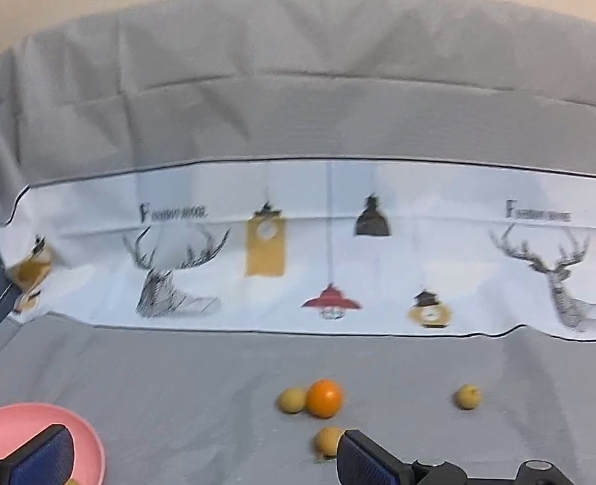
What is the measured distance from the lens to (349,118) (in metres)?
0.713

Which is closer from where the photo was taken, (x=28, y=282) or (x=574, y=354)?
(x=574, y=354)

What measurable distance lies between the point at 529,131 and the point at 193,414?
661mm

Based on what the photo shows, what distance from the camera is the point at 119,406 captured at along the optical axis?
0.478 m

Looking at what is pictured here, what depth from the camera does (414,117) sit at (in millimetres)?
722

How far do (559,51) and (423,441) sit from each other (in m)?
0.674

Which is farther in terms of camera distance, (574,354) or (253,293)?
(253,293)

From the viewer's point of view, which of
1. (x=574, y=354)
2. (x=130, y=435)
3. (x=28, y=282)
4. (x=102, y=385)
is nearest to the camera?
(x=130, y=435)

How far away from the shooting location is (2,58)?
655 mm

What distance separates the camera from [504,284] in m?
0.675

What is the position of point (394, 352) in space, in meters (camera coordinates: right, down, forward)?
(0.119, 0.128, 0.570)

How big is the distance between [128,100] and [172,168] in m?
0.126

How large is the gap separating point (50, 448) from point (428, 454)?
40.8cm

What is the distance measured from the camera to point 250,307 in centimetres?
65.3

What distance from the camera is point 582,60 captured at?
0.710 meters

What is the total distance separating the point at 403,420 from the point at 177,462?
232mm

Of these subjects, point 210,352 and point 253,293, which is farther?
point 253,293

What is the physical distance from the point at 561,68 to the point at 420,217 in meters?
0.377

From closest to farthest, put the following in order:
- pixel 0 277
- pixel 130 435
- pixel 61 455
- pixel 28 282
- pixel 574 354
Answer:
pixel 61 455 < pixel 130 435 < pixel 574 354 < pixel 0 277 < pixel 28 282

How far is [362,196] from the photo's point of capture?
746 millimetres

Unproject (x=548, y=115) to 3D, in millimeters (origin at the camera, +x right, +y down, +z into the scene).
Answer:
(421, -222, 721)

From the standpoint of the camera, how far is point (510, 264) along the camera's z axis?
2.320 ft

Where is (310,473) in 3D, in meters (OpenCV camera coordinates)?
(0.017, 0.207, 0.409)
